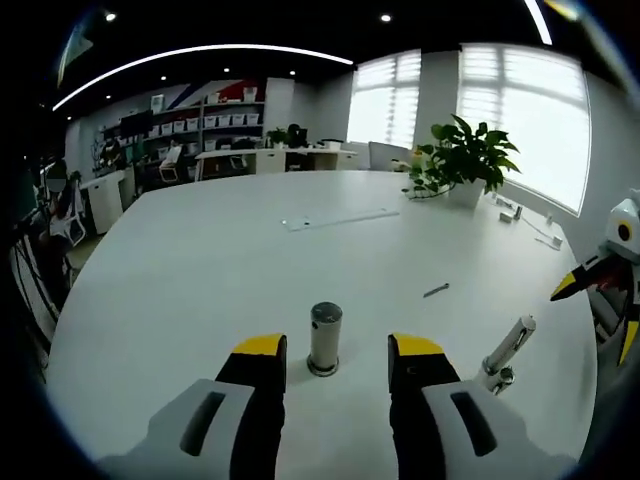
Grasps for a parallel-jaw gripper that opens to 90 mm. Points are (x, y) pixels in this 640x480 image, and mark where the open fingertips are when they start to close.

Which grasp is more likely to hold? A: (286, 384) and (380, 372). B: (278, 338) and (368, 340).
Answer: B

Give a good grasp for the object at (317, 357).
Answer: [[294, 337], [353, 344]]

